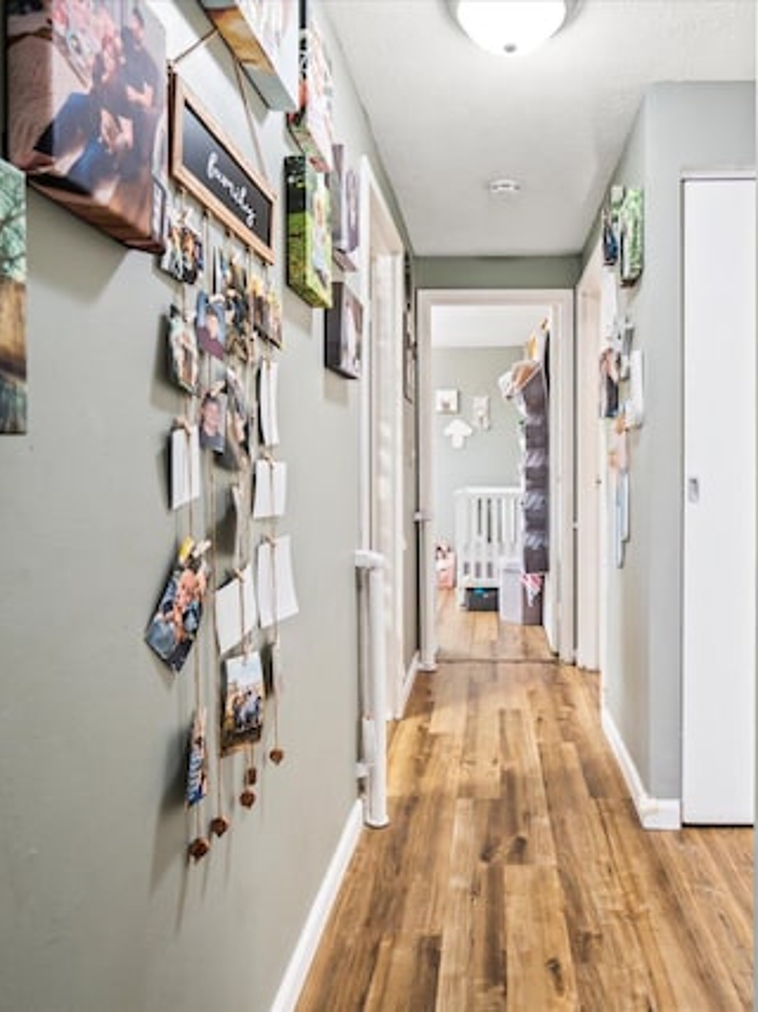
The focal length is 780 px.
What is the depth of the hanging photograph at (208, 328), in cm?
110.1
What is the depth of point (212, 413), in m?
1.11
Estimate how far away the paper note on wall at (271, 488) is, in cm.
138.5
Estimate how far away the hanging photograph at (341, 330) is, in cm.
191.9
